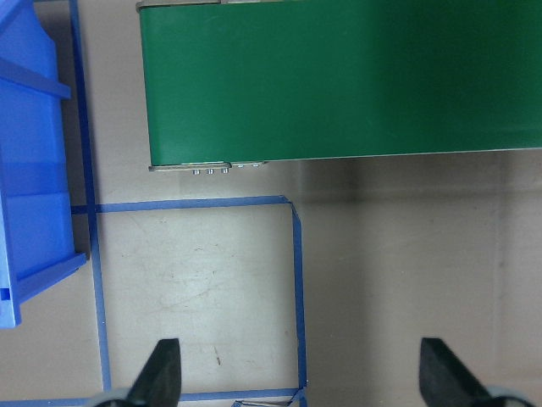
If I drew a straight line from the surface at 524,367 to the surface at 445,191, how long would it be?
Options: 9.7 inches | 13.9 inches
9.7 inches
Straight-line distance, the surface at 528,144 to the surface at 161,310?
Options: 17.3 inches | 12.0 inches
17.3 inches
How far apart are the surface at 318,337 and the surface at 130,252 in real space, point to point?
Options: 9.8 inches | 15.8 inches
9.8 inches
